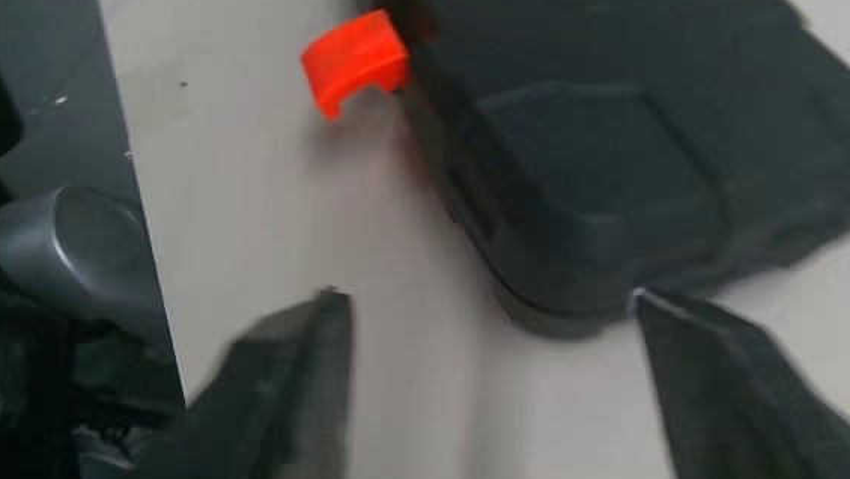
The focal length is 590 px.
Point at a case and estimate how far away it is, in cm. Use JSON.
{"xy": [631, 118], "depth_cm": 17.7}
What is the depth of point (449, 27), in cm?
20.3
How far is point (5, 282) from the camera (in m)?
0.356
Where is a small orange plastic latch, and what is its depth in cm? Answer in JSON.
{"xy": [360, 54], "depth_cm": 20.7}
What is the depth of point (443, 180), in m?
0.208
